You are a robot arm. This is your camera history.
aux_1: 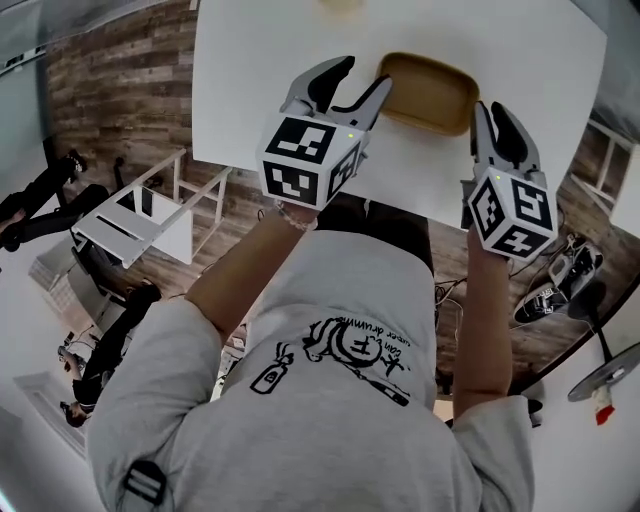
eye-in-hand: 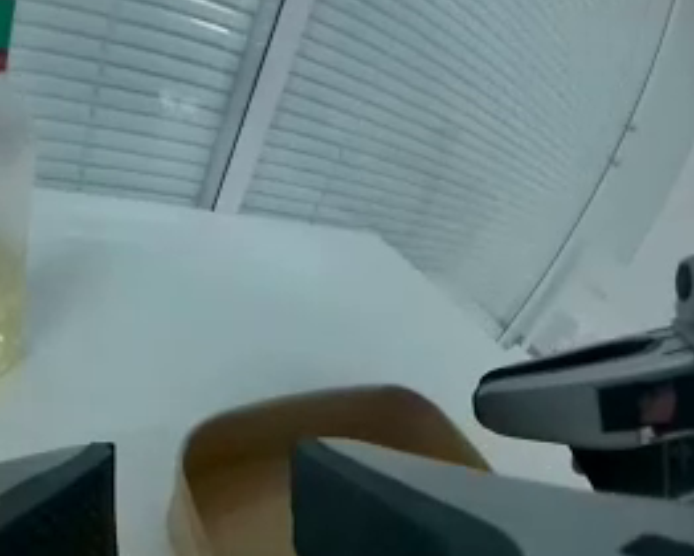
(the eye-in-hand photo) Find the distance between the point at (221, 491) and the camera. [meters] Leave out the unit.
0.174
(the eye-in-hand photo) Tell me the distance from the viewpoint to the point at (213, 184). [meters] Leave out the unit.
0.444
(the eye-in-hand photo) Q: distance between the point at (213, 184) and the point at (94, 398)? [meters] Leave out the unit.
0.326
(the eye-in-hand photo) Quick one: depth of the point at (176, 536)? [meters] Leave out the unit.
0.133
